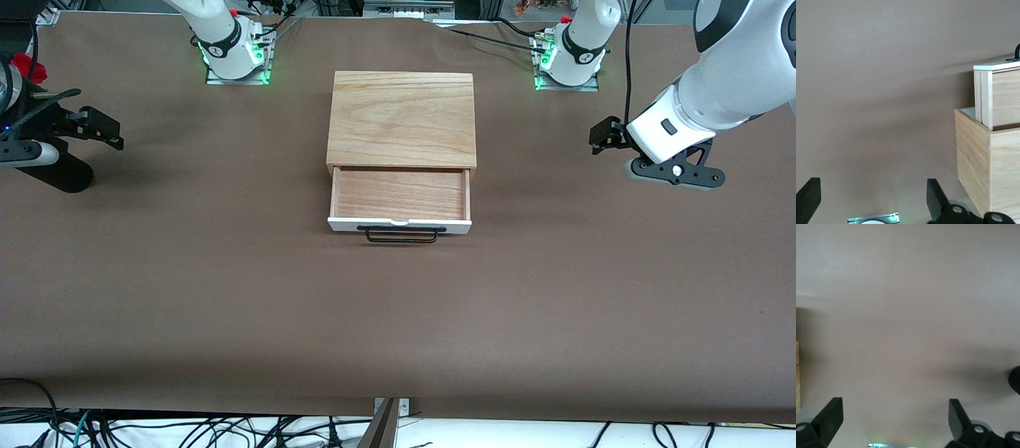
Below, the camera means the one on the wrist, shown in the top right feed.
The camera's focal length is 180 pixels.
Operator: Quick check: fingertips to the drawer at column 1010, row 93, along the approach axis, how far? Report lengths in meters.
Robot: Roughly 0.255 meters.
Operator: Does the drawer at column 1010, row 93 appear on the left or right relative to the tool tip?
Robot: Right!
